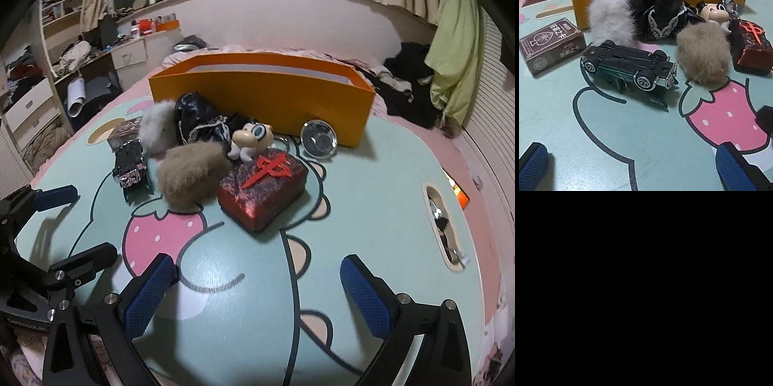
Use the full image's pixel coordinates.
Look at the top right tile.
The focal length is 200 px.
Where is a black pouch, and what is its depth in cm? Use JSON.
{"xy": [658, 12], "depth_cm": 16.5}
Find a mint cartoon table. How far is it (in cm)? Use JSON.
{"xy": [600, 190], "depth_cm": 9.9}
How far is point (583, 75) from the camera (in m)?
0.158
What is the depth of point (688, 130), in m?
0.125
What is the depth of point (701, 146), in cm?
11.7
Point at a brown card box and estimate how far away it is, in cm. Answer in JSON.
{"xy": [550, 49], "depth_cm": 15.3}
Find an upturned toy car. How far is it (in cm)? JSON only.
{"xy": [628, 69], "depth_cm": 12.8}
